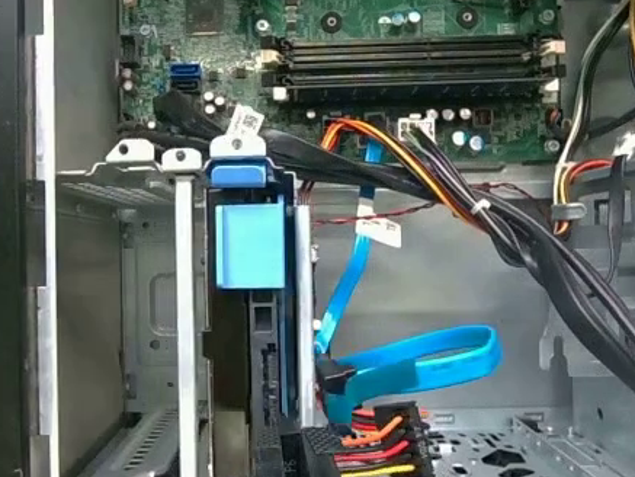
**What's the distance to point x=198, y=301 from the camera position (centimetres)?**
18.4 centimetres

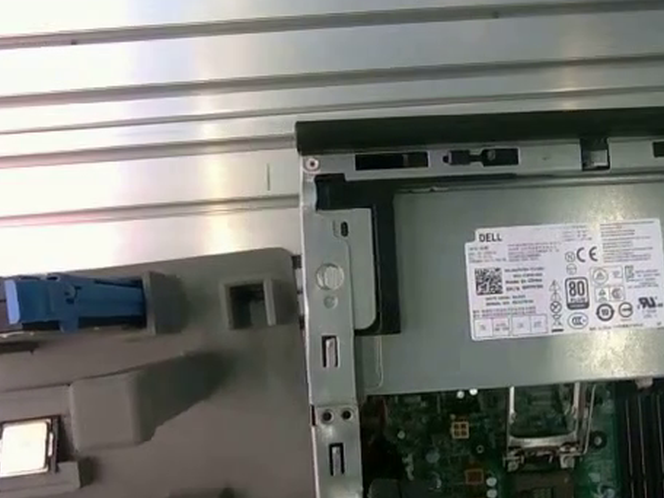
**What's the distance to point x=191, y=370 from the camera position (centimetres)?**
34.3 centimetres

